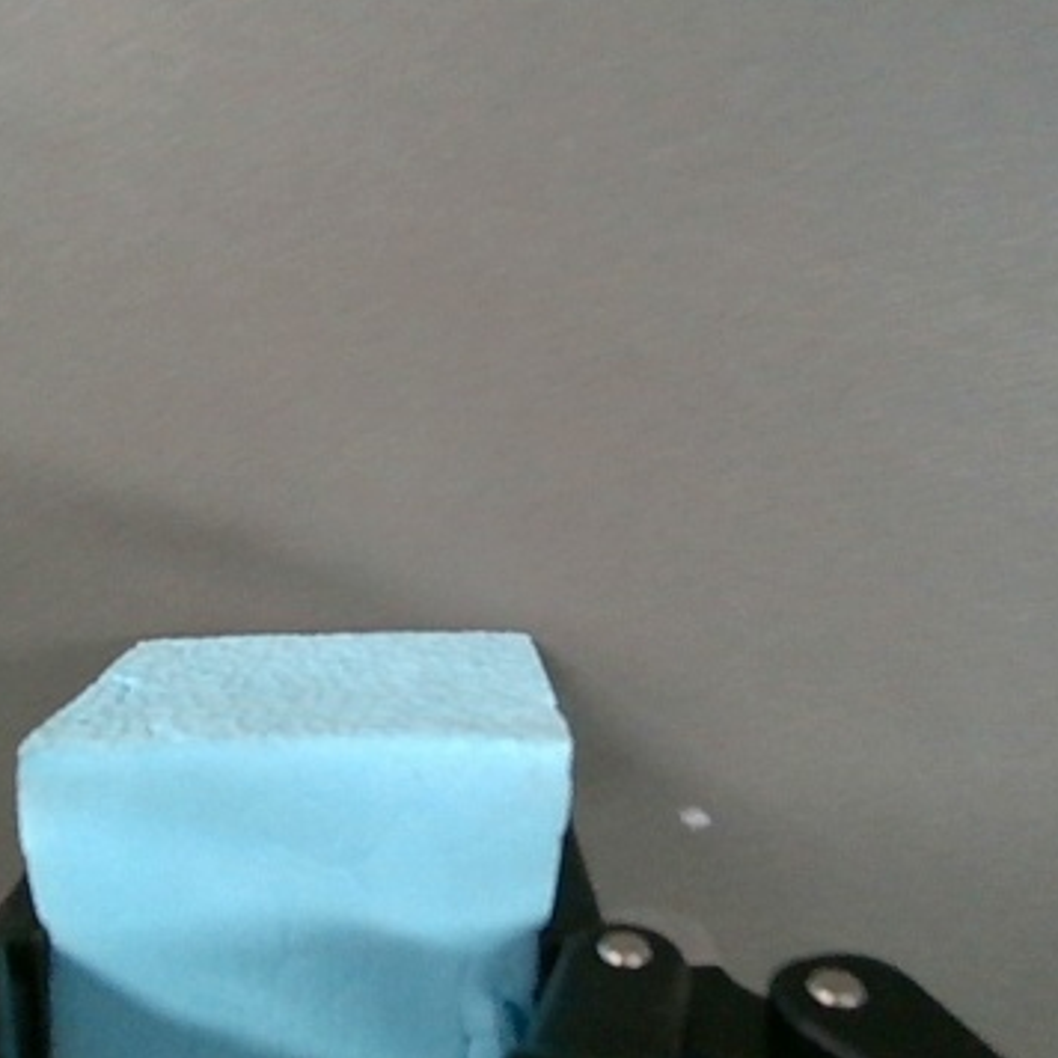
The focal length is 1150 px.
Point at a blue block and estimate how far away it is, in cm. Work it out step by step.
Position in the image: (292, 839)
Edges: (37, 900), (551, 900)
Apparent size = 551 - 37 = 514 px
Real size ≈ 5.4 cm
Depth = focal length · real size / apparent size = 1150 · 5.4 / 514 = 12.1 cm
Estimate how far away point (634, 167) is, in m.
0.17
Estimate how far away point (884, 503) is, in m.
0.17
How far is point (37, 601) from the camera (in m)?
0.18
